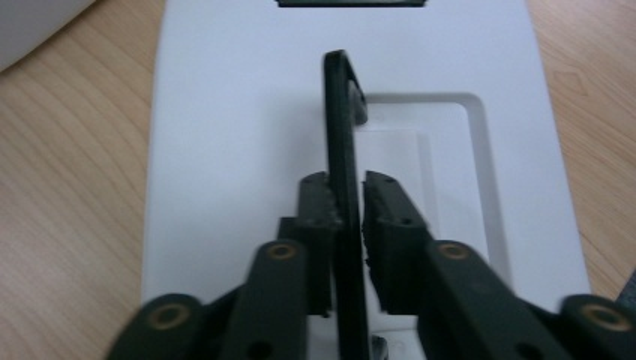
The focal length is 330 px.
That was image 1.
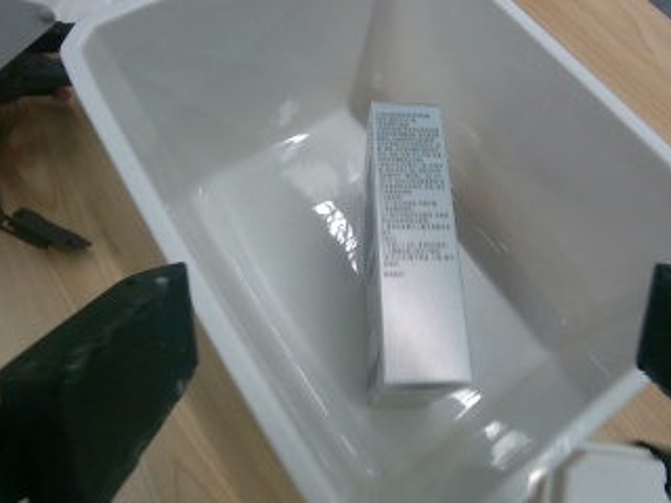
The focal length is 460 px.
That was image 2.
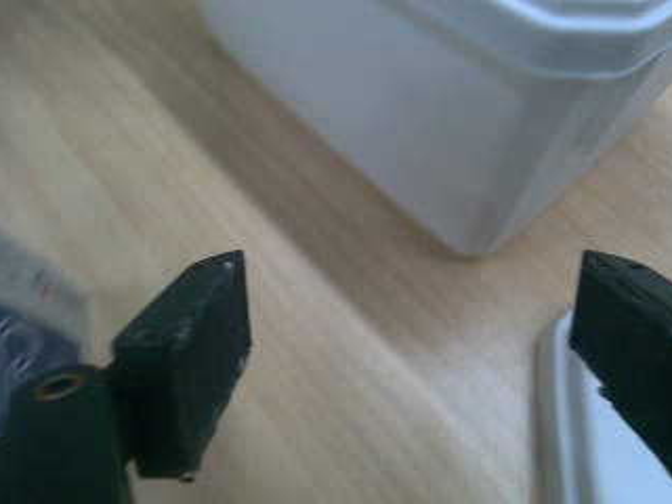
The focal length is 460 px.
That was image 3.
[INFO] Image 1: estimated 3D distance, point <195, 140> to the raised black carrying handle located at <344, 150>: 7.2 cm.
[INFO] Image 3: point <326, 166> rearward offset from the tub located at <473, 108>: 10.4 cm.
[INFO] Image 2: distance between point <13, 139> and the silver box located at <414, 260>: 30.2 cm.
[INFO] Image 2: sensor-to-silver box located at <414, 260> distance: 19.1 cm.
